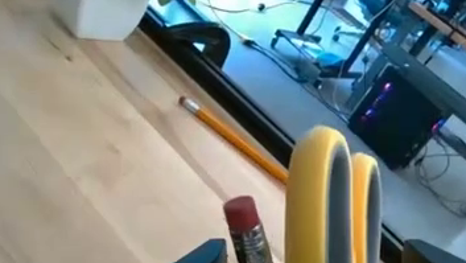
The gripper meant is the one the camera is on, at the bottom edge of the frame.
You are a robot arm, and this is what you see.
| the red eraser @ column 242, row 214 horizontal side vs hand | left |
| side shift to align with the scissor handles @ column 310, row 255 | 0.2 in to the left |
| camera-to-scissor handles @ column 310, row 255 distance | 3.4 in |
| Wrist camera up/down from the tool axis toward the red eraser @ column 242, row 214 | up |
